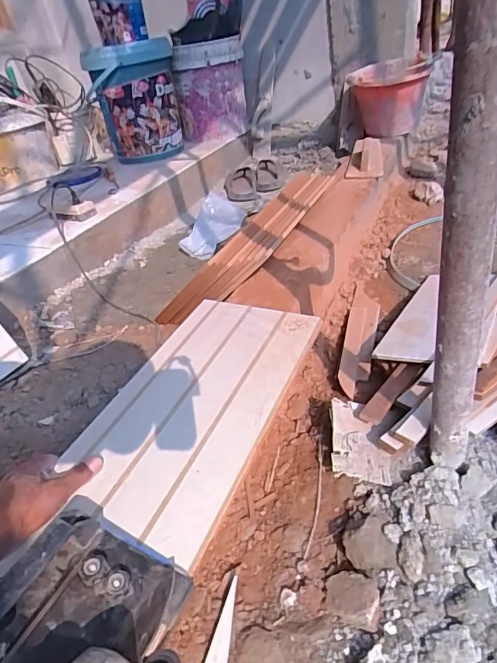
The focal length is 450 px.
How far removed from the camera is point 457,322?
1.385 feet

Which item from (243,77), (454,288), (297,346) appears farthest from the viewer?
(243,77)

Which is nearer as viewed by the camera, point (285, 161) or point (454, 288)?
point (454, 288)

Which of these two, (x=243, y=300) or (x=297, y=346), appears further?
(x=243, y=300)

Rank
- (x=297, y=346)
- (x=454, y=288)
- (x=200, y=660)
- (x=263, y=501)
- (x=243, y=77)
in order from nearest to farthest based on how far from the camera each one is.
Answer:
(x=454, y=288) → (x=200, y=660) → (x=263, y=501) → (x=297, y=346) → (x=243, y=77)

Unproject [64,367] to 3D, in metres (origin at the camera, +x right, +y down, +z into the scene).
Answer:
(-0.366, 0.072, 0.894)

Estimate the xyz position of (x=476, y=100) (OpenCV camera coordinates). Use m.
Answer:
(0.156, -0.157, 0.306)

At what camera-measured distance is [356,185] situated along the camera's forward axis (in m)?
1.249

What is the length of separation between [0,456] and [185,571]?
435 mm

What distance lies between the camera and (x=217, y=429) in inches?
21.87

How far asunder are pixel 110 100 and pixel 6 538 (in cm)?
164.7

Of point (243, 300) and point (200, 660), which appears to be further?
point (243, 300)

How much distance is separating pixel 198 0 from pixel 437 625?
1.860 metres

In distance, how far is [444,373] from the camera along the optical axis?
1.534 ft

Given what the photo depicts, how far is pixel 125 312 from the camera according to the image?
1.093 meters

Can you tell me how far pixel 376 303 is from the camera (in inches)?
36.87

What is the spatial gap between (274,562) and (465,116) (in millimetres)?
489

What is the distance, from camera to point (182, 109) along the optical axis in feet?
6.044

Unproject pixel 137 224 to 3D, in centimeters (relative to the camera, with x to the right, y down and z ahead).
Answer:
(-35.0, -33.8, 142.0)

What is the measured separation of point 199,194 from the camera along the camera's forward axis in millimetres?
1706

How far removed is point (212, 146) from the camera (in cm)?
174.6

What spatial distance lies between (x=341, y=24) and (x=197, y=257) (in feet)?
3.394

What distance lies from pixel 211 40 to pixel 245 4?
0.178 m
